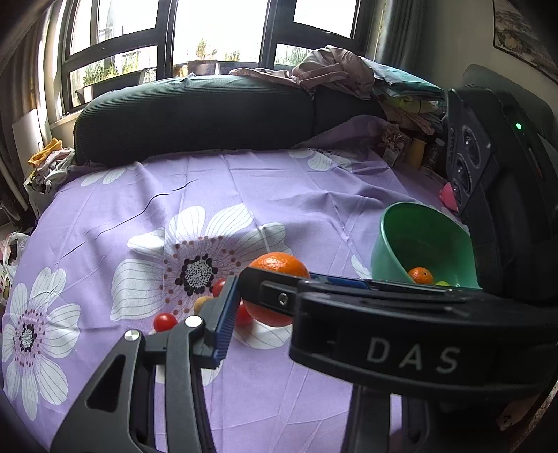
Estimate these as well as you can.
Looking at this photo, would you say the spot at pixel (370, 84) is nearer to the camera than the spot at pixel (151, 360)?
Options: Yes | No
No

Is the spot at pixel (372, 217) further back in the scene than the spot at pixel (337, 173)?
Options: No | Yes
No

Quick one: depth of the spot at pixel (426, 166)?
Options: 0.638 m | 5.324 m | 2.625 m | 1.295 m
0.638 m

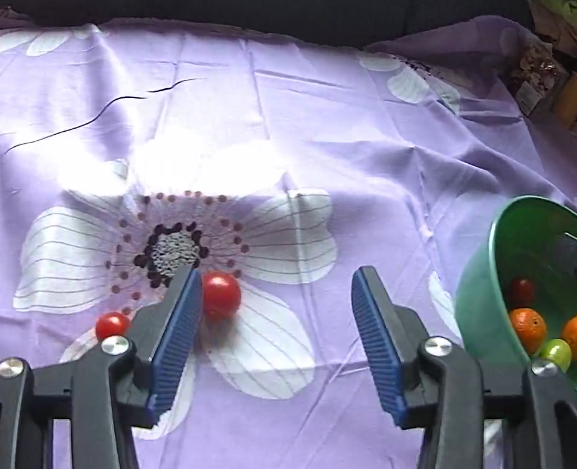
Looking at this photo, would you say the spot at pixel (150, 404) is nearer to the camera than the spot at pixel (108, 26)?
Options: Yes | No
Yes

Is the spot at pixel (509, 373) further back in the scene than the spot at pixel (476, 106)?
Options: No | Yes
No

Quick one: depth of the spot at pixel (19, 157)?
Options: 0.143 m | 0.255 m
0.255 m

